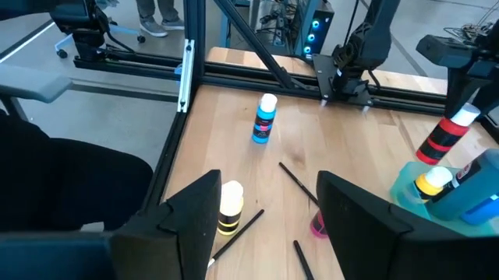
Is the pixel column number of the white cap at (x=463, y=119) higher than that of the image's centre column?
Yes.
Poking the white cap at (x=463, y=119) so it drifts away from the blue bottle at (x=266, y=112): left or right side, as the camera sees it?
Left.
